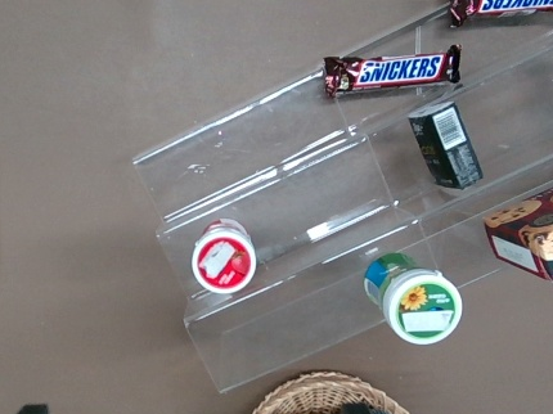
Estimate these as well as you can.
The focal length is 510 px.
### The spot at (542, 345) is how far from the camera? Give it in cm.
It's roughly 62.2 cm from the lens.

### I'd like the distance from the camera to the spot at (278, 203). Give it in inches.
Close to 22.7 in.

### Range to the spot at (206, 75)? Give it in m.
Somewhere near 0.555 m.

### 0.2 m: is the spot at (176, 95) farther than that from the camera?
Yes.

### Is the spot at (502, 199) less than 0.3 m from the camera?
No.

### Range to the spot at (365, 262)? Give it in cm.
That's 55.9 cm.

